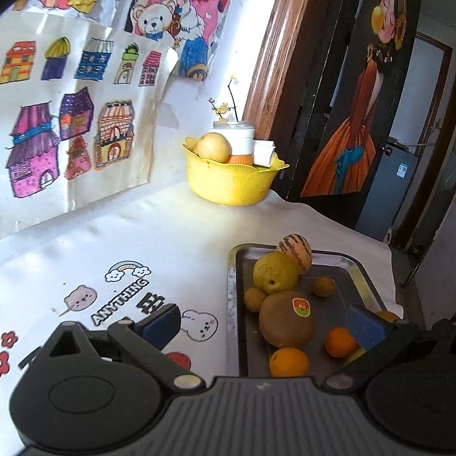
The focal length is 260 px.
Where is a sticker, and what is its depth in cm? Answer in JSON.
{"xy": [300, 306], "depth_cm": 24.2}
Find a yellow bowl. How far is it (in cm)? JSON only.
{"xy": [230, 184], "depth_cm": 45.3}
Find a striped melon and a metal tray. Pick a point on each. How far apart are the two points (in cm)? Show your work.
Striped melon: pixel (295, 246), depth ≈ 33.9 cm
Metal tray: pixel (248, 352), depth ≈ 23.9 cm
Difference in the image plane ≈ 11.7 cm
Depth difference = 33.9 − 23.9 = 10.0 cm
Straight-line distance = √(difference in the image plane² + depth difference²) = √(11.7² + 10.0²) = 15.4 cm
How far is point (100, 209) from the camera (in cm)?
36.2
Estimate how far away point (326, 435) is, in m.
0.04
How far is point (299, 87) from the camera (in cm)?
62.9
